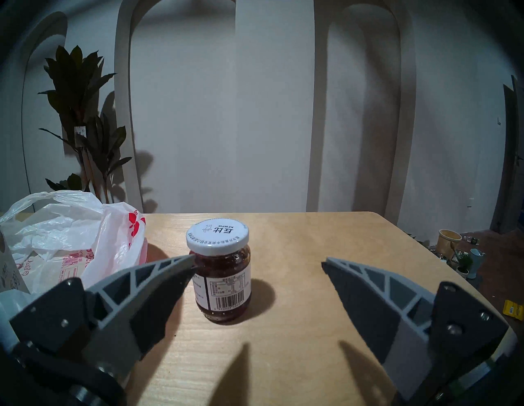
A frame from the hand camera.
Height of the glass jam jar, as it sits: 94mm
